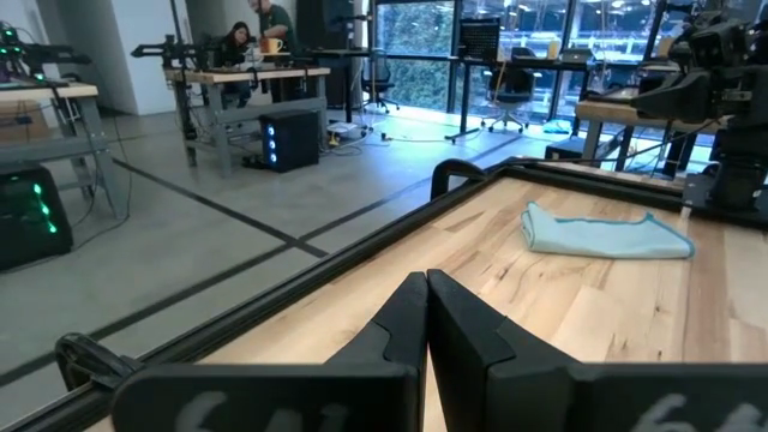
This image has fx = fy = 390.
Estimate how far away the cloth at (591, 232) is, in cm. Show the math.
True size: about 21.3 cm
Opposite edges: (522, 226), (690, 242)
Size in pixels = sqrt((690 - 522)^2 + (242 - 226)^2) = 169 px
Distance from the camera = focal length * true size / size in pixels = 390 * 21.3 / 169 = 49.2 cm
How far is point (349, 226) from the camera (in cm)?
239.7
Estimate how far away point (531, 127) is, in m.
4.498
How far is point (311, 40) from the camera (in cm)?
369.5
